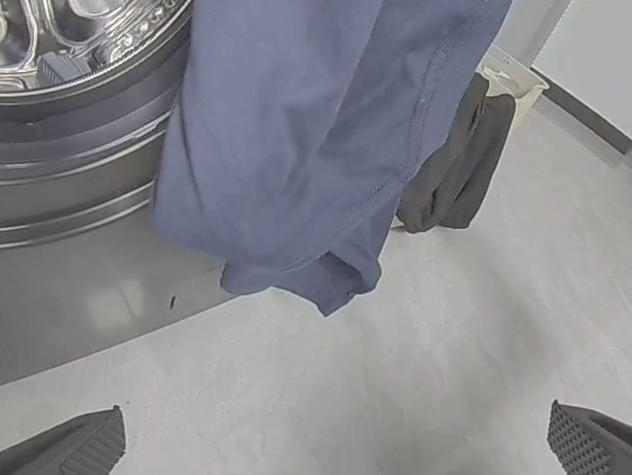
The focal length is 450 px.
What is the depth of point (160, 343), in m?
0.53
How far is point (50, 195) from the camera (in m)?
0.31
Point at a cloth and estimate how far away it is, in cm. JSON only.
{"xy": [446, 193], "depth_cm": 79.4}
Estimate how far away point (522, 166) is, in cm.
141.7
